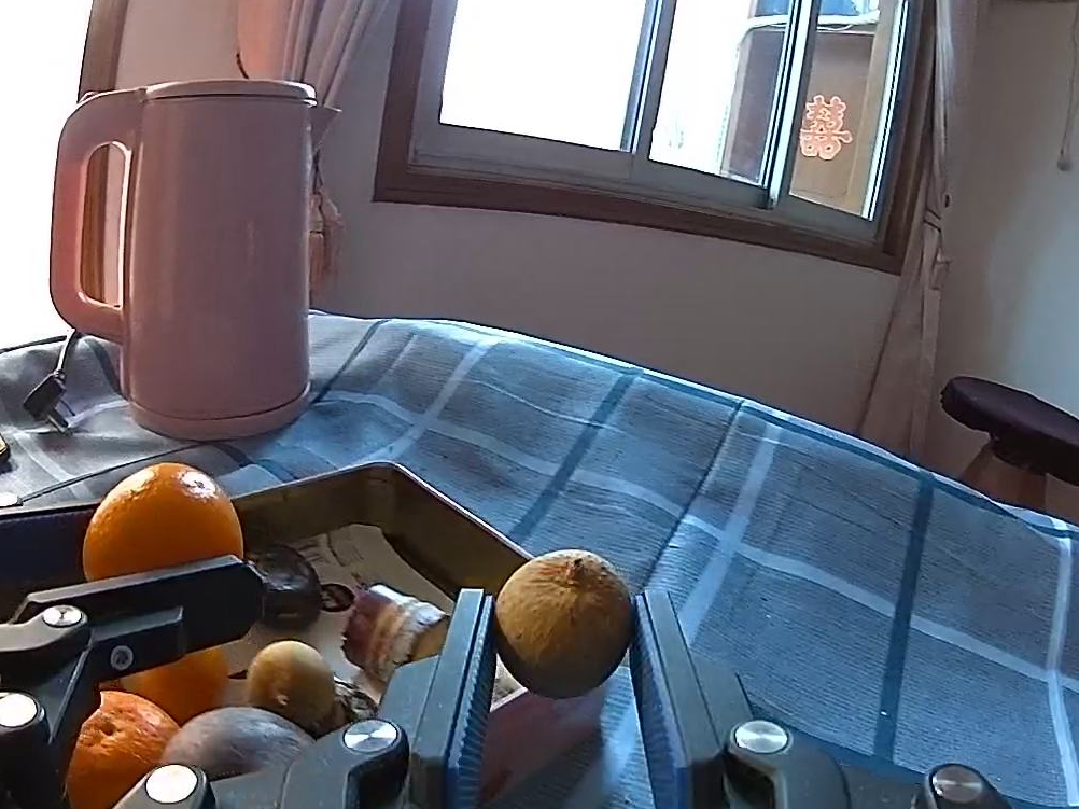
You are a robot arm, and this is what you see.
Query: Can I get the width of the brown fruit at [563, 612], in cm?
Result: 2.3 centimetres.
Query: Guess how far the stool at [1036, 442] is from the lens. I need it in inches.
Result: 60.0 inches.
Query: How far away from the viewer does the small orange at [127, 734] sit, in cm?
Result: 14.3 centimetres.
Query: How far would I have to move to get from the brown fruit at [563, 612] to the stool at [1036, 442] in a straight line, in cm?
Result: 196.6 centimetres.
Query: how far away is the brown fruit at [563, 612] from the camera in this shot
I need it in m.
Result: 0.106 metres.
